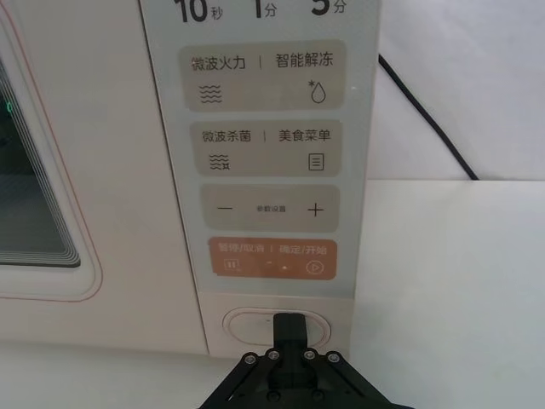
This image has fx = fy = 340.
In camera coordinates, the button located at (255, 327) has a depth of 0.175 m.
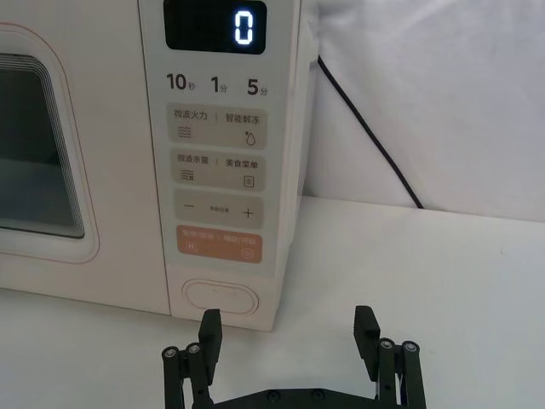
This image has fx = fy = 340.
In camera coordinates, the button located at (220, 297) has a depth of 0.241 m.
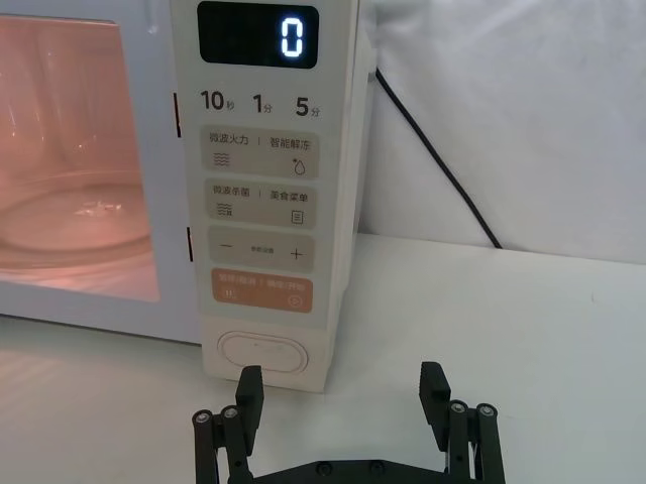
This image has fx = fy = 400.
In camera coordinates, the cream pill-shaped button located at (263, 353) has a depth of 0.242 m.
